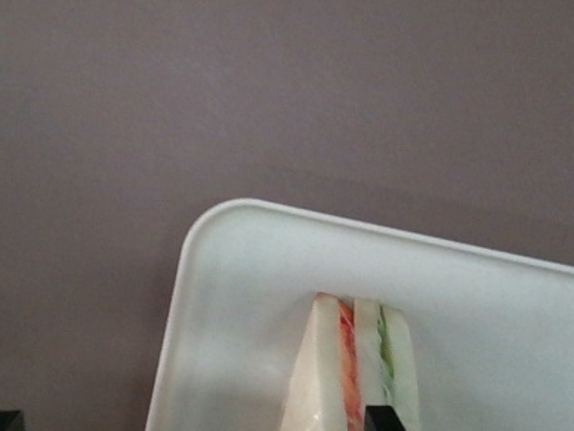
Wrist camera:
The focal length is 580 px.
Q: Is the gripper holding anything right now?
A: Nothing appears to be held.
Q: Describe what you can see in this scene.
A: A white tray with a raised rim and a rounded corner sits on a plain brownish-grey surface. Inside it is a triangular sandwich made with white bread, with a red filling and a green filling showing at the cut side. Dark tips of the gripper show at the bottom of the view.
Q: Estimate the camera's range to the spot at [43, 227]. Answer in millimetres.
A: Somewhere near 287 millimetres.
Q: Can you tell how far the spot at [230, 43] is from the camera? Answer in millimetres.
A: Around 282 millimetres.
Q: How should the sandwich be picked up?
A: Grip it gently across its outer bread slices so it isn't squashed and the filling stays in.
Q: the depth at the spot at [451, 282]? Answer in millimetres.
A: 283 millimetres, roughly.
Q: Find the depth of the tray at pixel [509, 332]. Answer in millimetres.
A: That's 285 millimetres.
